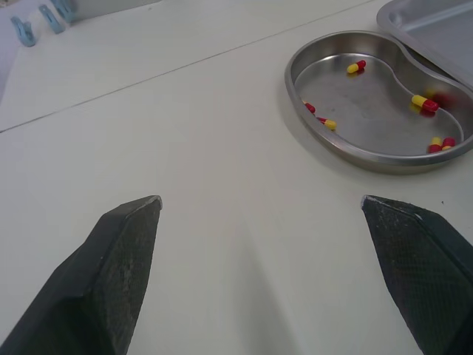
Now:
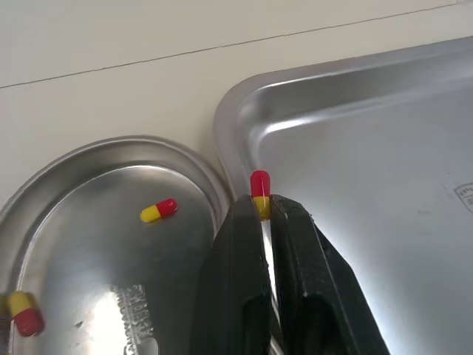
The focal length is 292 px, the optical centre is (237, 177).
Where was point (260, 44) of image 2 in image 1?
out of view
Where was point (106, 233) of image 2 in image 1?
[327, 78]
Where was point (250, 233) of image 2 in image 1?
on the gripper
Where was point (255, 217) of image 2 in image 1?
on the gripper
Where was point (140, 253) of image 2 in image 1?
[351, 83]
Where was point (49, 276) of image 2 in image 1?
[304, 97]
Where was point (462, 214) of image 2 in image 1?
out of view
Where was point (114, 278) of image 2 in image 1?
[340, 94]
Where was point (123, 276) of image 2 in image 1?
[344, 93]
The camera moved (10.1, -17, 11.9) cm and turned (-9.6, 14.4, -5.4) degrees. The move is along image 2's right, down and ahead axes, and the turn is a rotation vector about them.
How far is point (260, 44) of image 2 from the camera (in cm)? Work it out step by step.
Same point in image 1: out of view, so can't triangulate
Depth by eye ≈ 24.6 cm
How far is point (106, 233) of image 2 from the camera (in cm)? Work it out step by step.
Same point in image 1: (327, 78)
Lens distortion: small
Corrected for the turn = (327, 78) rotated by (9.6, -14.4, 5.4) degrees = (266, 32)
Disparity in y = 32 − 233 = -201 px
Pixels from centre = 32 − 177 = -145 px
Depth = (focal length × move down − pixels from centre × move ahead) ÷ disparity = (292 × (-17) − (-145) × 11.9) ÷ (-201) = (-4964 − (-1725.5)) ÷ (-201) = -3238.5 ÷ (-201) = 16.1 cm
